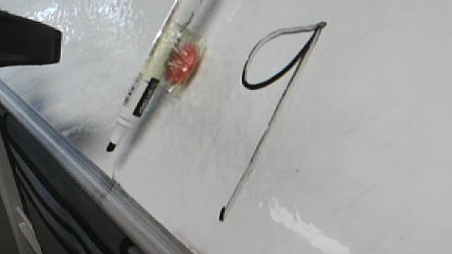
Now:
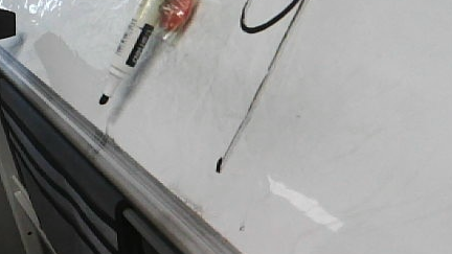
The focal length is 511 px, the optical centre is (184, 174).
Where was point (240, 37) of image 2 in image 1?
[241, 92]
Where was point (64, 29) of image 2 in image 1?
[73, 75]
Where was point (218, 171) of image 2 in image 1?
[221, 220]
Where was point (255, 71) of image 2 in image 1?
[256, 125]
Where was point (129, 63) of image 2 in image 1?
[135, 113]
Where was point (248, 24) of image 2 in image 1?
[249, 81]
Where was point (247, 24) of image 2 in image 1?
[248, 81]
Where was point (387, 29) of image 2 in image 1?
[379, 93]
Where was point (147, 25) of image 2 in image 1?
[153, 79]
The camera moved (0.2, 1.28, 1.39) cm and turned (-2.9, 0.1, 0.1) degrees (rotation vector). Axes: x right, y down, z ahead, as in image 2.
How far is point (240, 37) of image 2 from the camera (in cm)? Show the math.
In image 1: (241, 92)
Lens distortion: small
With the camera's turn undone = (241, 92) rotated by (2.9, -0.1, -0.1) degrees = (240, 65)
Disparity in y = 65 - 37 = 28 px
Pixels from centre = 65 - 174 = -109 px
Depth = (focal length × move down - pixels from centre × move ahead) / disparity = (511 × 1.28 - (-109) × 1.39) / 28 = (654.08 - (-151.51)) / 28 = 805.59 / 28 = 28.8 cm
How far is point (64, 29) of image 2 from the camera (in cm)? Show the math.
In image 1: (73, 75)
Lens distortion: small
With the camera's turn undone = (73, 75) rotated by (2.9, -0.1, -0.1) degrees = (71, 48)
Disparity in y = 48 - 29 = 19 px
Pixels from centre = 48 - 174 = -126 px
Depth = (focal length × move down - pixels from centre × move ahead) / disparity = (511 × 1.28 - (-126) × 1.39) / 19 = (654.08 - (-175.14)) / 19 = 829.22 / 19 = 43.6 cm
